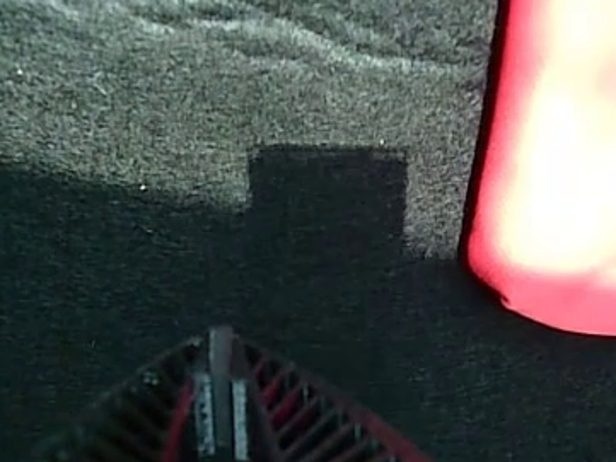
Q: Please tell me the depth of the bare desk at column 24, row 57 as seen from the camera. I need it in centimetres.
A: 15.9cm
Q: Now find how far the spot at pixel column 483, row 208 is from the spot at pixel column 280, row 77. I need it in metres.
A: 0.056m
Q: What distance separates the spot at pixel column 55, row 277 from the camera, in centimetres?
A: 18.4cm
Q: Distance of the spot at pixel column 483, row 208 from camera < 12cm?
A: No
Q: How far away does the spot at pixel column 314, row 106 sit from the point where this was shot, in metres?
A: 0.170m
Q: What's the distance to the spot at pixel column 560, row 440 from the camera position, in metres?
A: 0.222m
